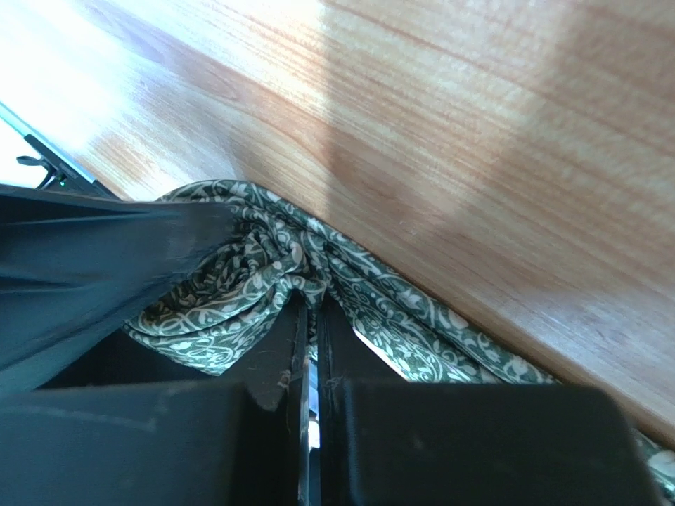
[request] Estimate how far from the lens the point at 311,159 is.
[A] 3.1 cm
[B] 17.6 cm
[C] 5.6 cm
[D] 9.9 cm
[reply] [D]
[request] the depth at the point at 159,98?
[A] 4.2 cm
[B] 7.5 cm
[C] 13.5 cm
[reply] [C]
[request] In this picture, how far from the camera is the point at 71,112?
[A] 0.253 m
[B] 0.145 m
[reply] [A]
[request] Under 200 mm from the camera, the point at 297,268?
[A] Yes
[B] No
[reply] [A]
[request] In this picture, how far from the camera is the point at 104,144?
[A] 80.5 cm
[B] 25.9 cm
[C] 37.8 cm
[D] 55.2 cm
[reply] [B]
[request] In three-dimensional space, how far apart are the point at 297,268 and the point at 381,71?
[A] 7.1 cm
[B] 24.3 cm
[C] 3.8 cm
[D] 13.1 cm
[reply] [A]
